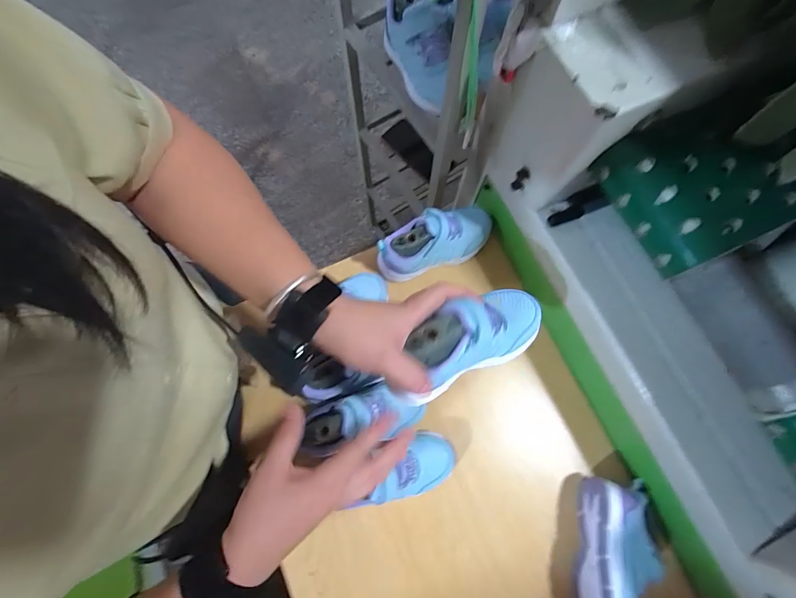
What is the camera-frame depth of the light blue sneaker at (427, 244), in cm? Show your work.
Edge pixels: (376, 257), (491, 220)
Real span parallel to the image plane ≈ 17.7 cm
Span in the image = √((491 - 376)² + (257 - 220)²) = 121 px
Focal length ≈ 370 px
Depth = focal length · real span / span in the image = 370 · 17.7 / 121 = 54.1 cm
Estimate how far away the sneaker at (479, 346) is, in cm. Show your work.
Edge pixels: (402, 393), (540, 322)
Real span parallel to the image plane ≈ 15.0 cm
Span in the image = √((540 - 402)² + (393 - 322)²) = 155 px
Depth = focal length · real span / span in the image = 370 · 15.0 / 155 = 35.8 cm
